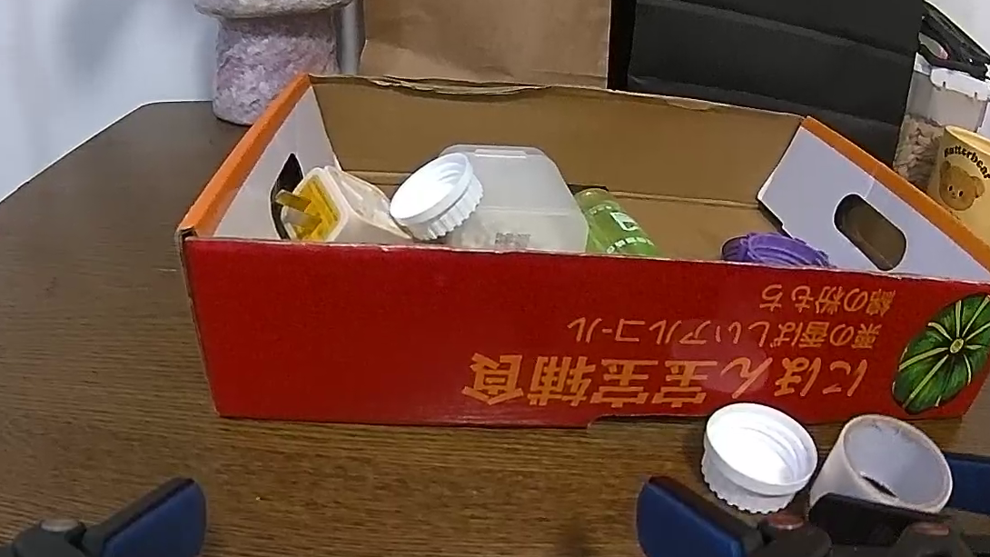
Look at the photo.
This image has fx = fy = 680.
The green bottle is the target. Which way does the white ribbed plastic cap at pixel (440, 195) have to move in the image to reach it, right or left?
right
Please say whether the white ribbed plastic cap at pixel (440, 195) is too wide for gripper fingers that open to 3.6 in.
nope
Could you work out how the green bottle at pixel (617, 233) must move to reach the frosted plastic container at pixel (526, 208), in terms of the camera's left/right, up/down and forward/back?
left by 1.7 in; up by 0.4 in; forward by 0.1 in
